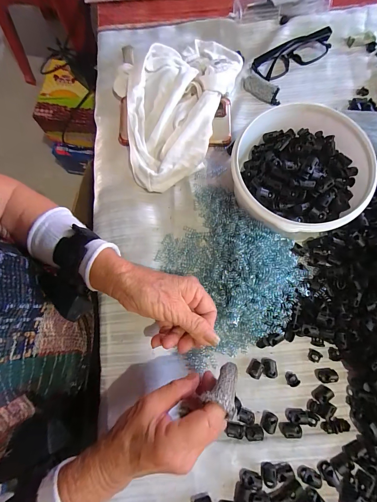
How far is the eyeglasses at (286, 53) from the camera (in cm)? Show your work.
Opposite edges: (251, 68), (332, 32)
Physical size ≈ 14.0 cm
Size in pixels = √((332 - 251)² + (68 - 32)²) = 89 px
Focal length ≈ 260 px
Distance from the camera = focal length × physical size / size in pixels = 260 × 14.0 / 89 = 40.9 cm
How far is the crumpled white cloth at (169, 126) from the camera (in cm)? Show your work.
Opposite edges: (158, 42), (158, 193)
Physical size ≈ 22.2 cm
Size in pixels = 193 - 42 = 151 px
Distance from the camera = focal length × physical size / size in pixels = 260 × 22.2 / 151 = 38.2 cm
